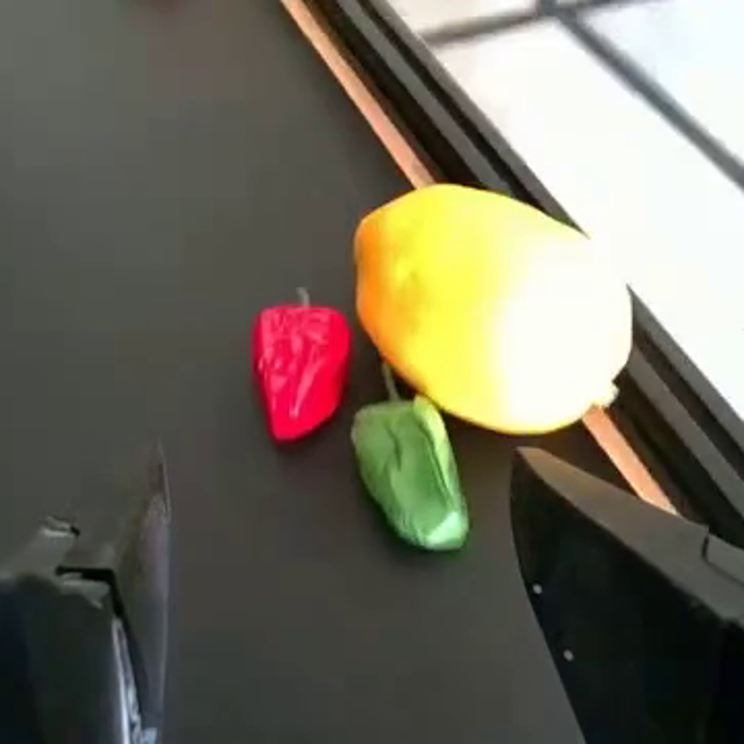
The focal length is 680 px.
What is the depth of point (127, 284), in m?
0.211
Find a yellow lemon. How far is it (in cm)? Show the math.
Location: (492, 298)
Endpoints: (355, 260), (625, 359)
Size in the image = √((625 - 355)² + (359 - 260)²) = 288 px
Real size ≈ 7.2 cm
Distance = focal length × real size / size in the image = 680 × 7.2 / 288 = 17.0 cm
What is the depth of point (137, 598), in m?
0.074
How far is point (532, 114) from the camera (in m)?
1.055
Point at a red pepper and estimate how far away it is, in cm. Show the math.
Location: (300, 333)
Endpoints: (291, 305), (320, 423)
Size in the image = √((320 - 291)² + (423 - 305)²) = 122 px
Real size ≈ 3.3 cm
Distance = focal length × real size / size in the image = 680 × 3.3 / 122 = 18.4 cm
